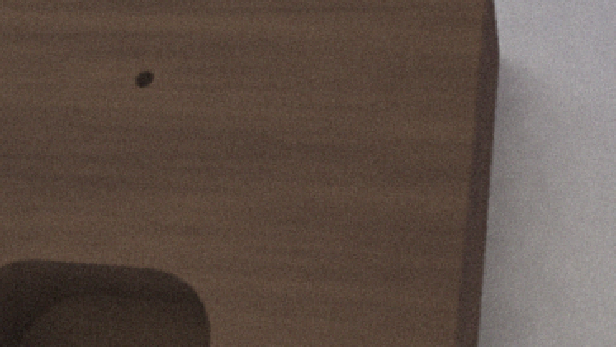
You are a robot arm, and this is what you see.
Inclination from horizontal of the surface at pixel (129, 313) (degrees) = 0
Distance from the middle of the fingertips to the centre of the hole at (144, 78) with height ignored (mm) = 114
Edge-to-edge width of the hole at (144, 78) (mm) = 5
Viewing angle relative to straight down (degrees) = 29
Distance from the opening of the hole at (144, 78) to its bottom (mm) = 4
